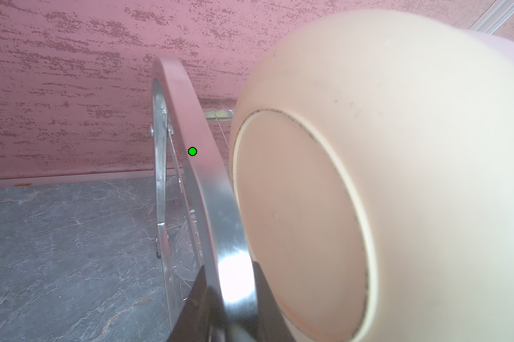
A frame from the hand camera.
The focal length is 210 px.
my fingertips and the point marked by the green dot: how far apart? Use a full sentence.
The fingertips are 5.7 cm from the point marked by the green dot.

